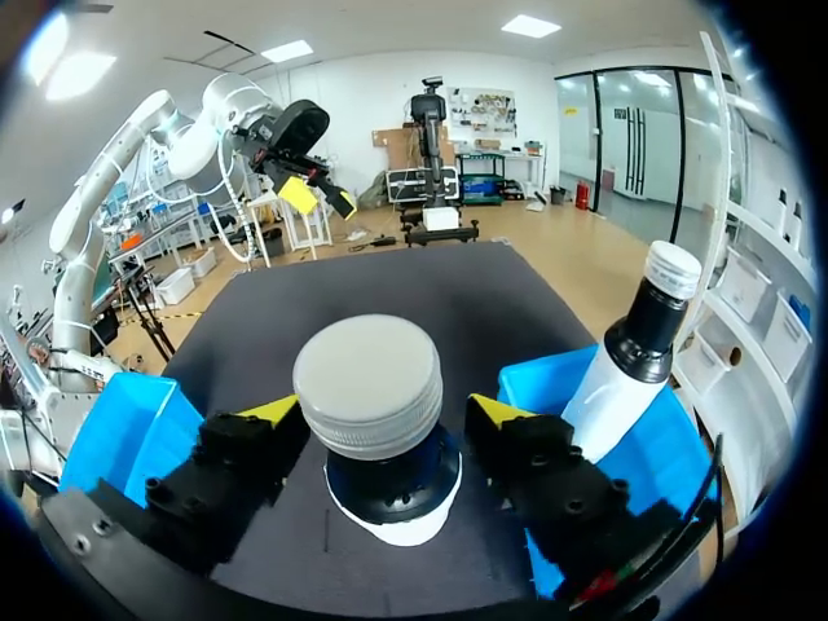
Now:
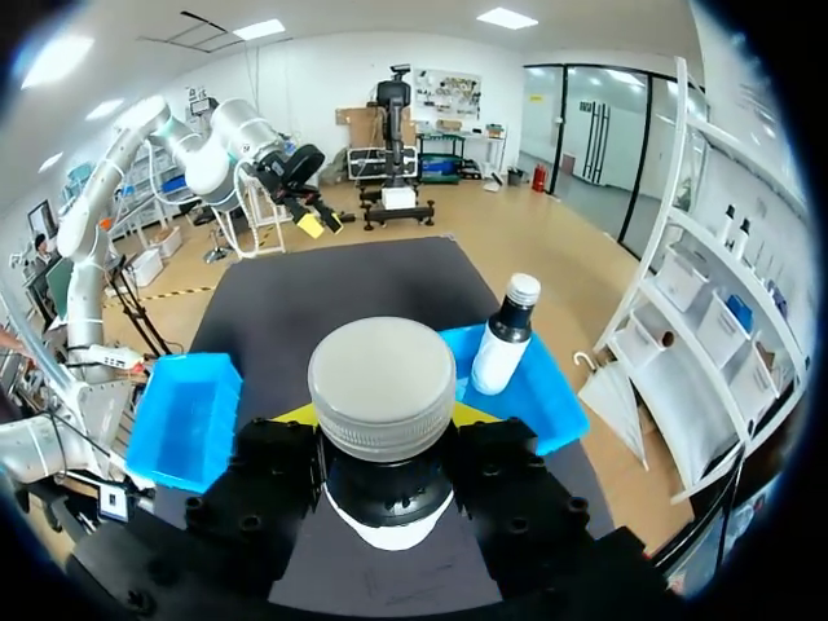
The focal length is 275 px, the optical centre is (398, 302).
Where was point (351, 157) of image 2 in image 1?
[390, 179]
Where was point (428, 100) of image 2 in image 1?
[464, 119]
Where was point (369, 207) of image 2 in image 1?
[410, 229]
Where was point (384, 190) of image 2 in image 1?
[425, 211]
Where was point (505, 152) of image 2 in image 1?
[546, 169]
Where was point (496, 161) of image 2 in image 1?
[537, 179]
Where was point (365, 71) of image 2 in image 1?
[398, 92]
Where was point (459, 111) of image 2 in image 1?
[497, 130]
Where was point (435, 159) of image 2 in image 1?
[476, 180]
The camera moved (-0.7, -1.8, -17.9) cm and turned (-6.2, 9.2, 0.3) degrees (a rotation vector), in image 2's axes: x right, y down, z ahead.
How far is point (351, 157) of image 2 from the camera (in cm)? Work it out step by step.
Match in image 1: (390, 179)
Lens distortion: too large to triangulate
Estimated depth: about 329.6 cm
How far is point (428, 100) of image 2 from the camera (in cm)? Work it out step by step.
Match in image 1: (464, 119)
Lens distortion: too large to triangulate
Estimated depth: about 339.3 cm
